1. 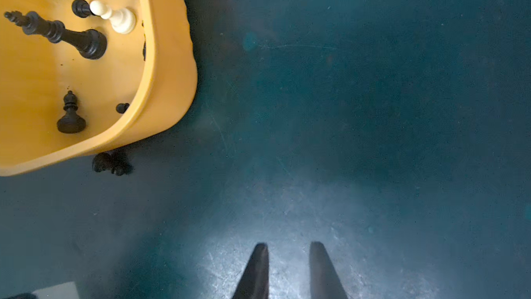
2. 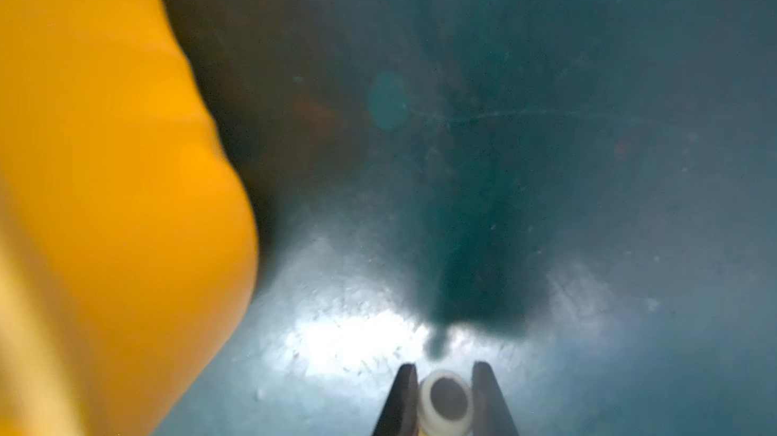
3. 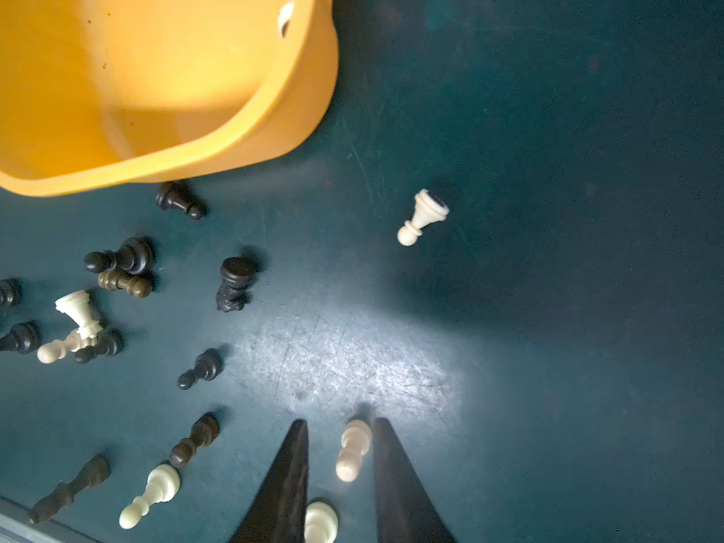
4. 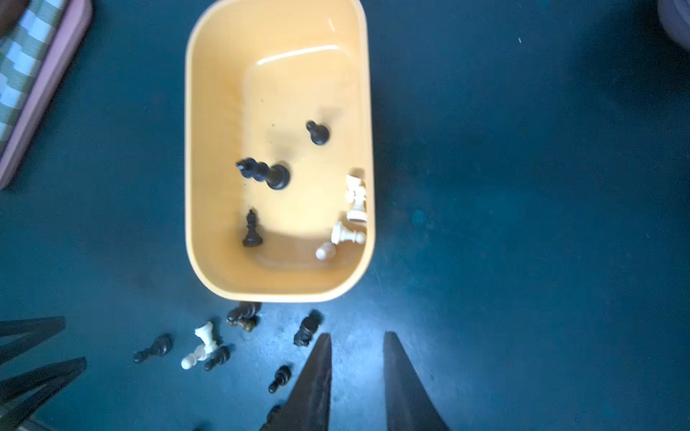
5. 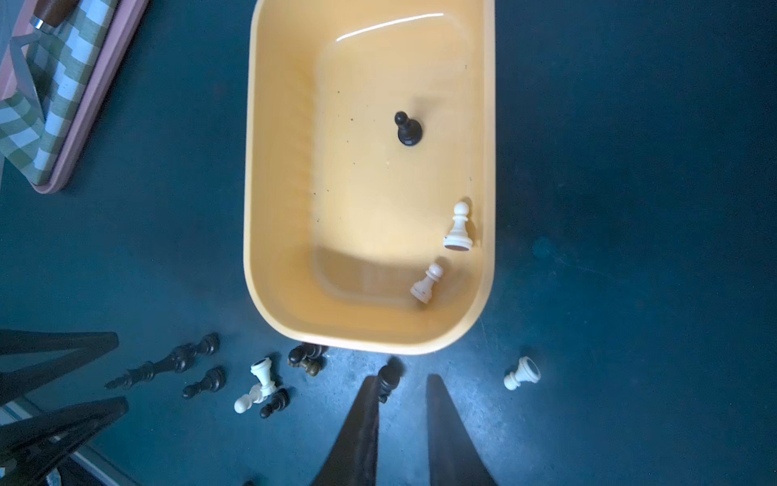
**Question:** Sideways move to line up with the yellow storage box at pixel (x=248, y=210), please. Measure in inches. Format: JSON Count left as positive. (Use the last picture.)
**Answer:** {"left_in": 4.0}

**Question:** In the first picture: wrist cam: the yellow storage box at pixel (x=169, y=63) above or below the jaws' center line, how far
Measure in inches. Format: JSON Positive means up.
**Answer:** {"up_in": 1.5}

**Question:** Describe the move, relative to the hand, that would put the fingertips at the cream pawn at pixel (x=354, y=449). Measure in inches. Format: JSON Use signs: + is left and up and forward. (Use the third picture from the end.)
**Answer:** {"left_in": -0.5, "up_in": -2.3, "forward_in": 1.5}

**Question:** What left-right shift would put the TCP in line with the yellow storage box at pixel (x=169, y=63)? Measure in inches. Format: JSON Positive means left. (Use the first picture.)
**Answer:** {"left_in": 2.8}

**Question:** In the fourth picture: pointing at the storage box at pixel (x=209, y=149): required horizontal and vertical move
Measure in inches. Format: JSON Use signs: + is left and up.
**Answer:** {"left_in": 5.3, "up_in": 1.4}

